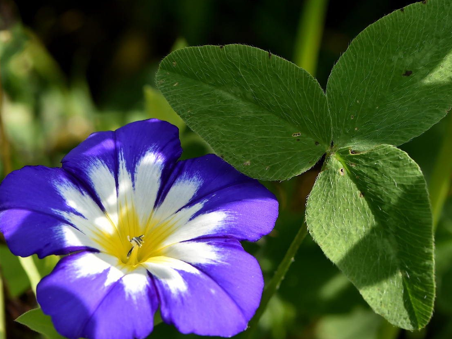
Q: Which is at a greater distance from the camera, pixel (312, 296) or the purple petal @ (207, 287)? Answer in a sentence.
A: Of pixel (312, 296) and the purple petal @ (207, 287), the one farther from the camera is pixel (312, 296).
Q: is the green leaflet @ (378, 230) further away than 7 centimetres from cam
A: Yes.
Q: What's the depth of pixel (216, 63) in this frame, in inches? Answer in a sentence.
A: The estimated depth of pixel (216, 63) from the camera is 4.2 inches.
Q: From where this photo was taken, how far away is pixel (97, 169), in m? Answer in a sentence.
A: Looking through the camera, pixel (97, 169) is about 0.114 metres away.
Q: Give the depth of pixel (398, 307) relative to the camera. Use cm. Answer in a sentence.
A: Looking through the camera, pixel (398, 307) is about 10.0 centimetres away.
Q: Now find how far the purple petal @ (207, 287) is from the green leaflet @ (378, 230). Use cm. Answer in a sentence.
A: Measured point to point, the green leaflet @ (378, 230) and the purple petal @ (207, 287) are 2.4 centimetres apart.
